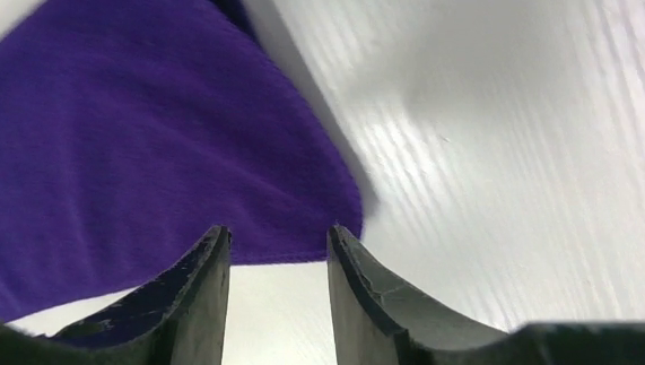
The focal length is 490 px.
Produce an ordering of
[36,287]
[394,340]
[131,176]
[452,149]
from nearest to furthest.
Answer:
[394,340] → [452,149] → [131,176] → [36,287]

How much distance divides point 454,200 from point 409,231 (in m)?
0.02

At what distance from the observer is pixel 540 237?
0.18 meters

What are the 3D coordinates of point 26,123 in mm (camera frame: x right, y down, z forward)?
(-159, -32, 248)

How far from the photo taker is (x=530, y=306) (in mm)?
197

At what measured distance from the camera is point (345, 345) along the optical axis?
107 millimetres

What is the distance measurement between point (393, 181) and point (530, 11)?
0.242 ft

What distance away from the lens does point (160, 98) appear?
20.7 centimetres

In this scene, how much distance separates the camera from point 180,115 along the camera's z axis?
0.21 metres

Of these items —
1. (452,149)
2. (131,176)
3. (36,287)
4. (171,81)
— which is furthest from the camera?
(36,287)

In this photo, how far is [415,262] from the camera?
20.6cm

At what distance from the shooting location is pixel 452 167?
178 mm

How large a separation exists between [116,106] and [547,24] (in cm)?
17.6

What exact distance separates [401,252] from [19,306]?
0.32 m

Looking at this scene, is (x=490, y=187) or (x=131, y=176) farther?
(x=131, y=176)

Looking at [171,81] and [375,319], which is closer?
[375,319]

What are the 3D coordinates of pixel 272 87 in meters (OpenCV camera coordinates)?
(-0.019, -0.036, 0.185)

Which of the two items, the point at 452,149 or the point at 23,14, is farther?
the point at 23,14

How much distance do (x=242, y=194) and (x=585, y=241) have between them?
0.443ft

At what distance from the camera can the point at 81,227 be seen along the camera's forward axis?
27.7 cm

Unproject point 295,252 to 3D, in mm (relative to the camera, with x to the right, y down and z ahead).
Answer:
(-13, 32, 225)

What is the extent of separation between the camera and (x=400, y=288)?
0.317 ft

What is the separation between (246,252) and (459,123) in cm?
11.9
